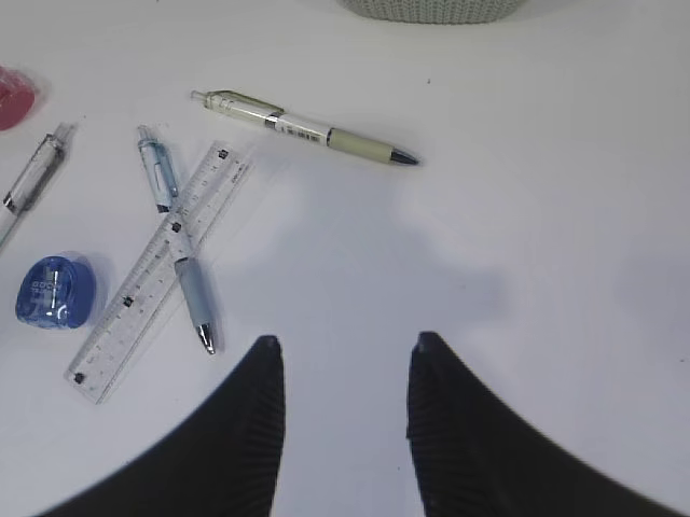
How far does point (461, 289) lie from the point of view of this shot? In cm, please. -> 28.4 centimeters
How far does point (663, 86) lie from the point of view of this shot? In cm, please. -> 30.1 centimeters
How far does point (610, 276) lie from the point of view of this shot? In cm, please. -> 27.6 centimeters
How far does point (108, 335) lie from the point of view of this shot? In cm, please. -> 30.2 centimeters
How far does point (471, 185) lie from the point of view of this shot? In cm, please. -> 29.9 centimeters
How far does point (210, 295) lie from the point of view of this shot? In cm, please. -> 30.1 centimeters
